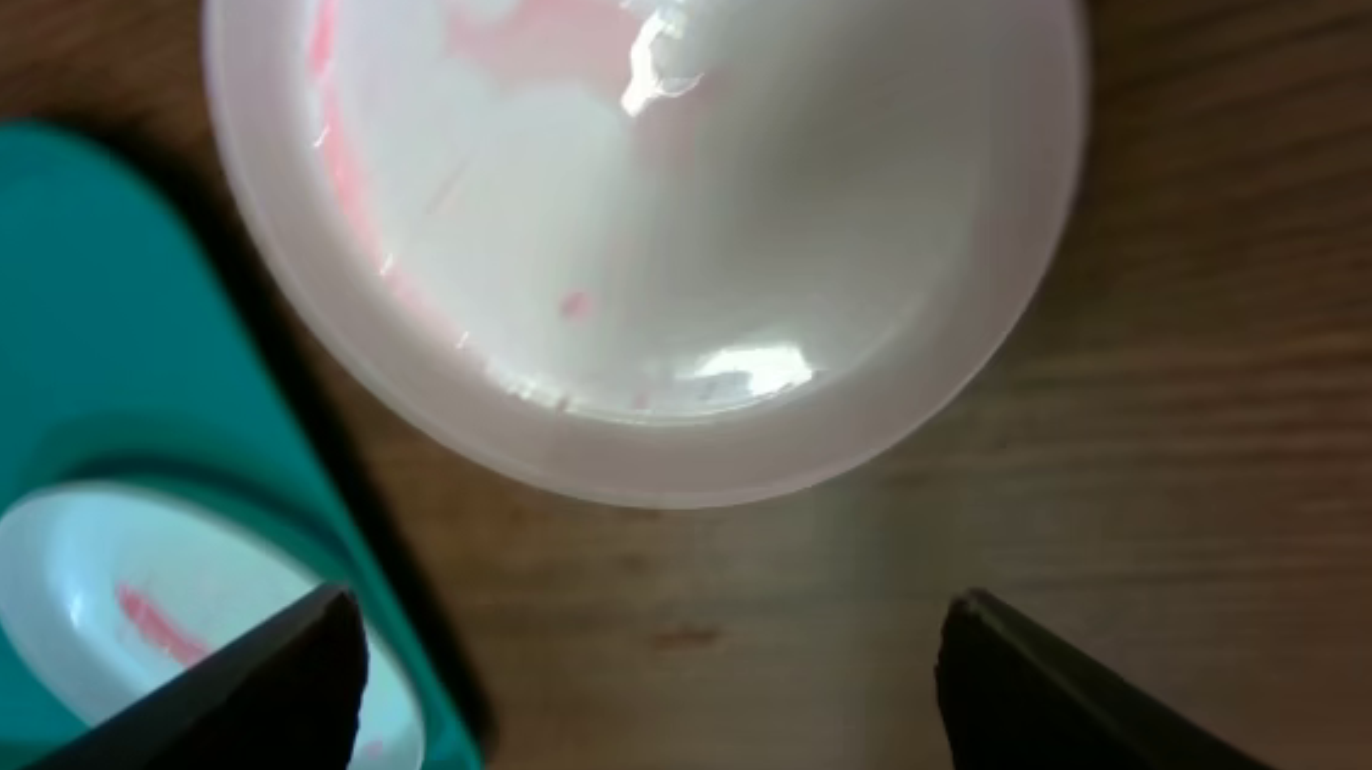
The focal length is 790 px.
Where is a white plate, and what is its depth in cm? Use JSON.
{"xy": [651, 144], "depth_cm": 18.5}
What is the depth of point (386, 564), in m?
0.285
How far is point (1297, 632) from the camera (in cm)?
21.5
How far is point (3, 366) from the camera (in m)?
0.275
